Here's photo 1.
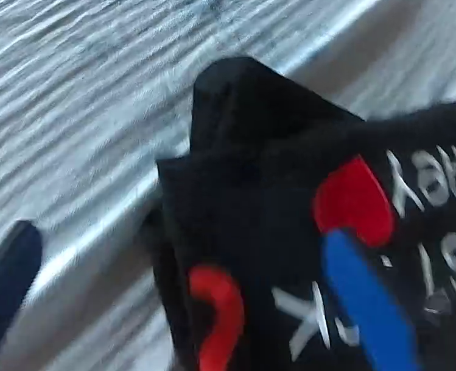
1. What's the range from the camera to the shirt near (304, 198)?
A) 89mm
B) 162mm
B) 162mm
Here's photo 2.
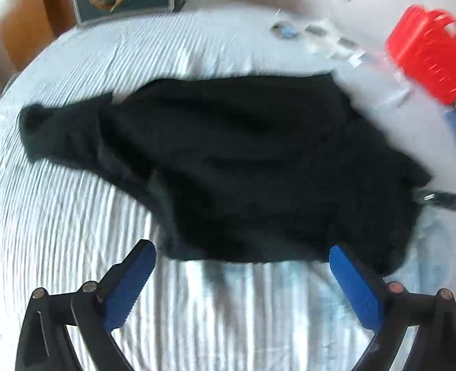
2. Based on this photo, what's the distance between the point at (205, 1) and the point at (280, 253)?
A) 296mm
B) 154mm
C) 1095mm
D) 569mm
D) 569mm
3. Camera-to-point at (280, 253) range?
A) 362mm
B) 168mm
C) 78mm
B) 168mm
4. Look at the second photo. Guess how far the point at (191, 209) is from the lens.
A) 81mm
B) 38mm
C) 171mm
C) 171mm
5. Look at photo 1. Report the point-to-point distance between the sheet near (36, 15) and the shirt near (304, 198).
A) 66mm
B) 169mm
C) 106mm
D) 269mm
B) 169mm
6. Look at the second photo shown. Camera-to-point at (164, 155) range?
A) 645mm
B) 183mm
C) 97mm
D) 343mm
B) 183mm
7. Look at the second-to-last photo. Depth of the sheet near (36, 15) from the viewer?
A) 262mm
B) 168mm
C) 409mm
B) 168mm
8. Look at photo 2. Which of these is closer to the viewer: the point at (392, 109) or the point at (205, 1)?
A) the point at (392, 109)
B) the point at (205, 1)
A) the point at (392, 109)
